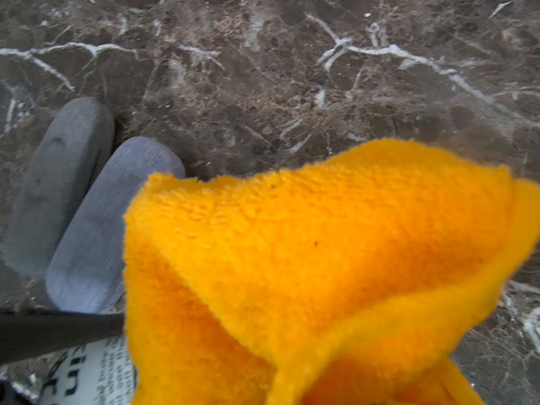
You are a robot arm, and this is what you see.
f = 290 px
1. Give the depth of point 316,115 relative to the camera. Use m. Digits only.
0.250
2. Next: point 369,57 or point 283,21, which is closer to the camera?
point 369,57
3. Is distance camera to point 149,22 smaller than 0.15 m? Yes or no?
no
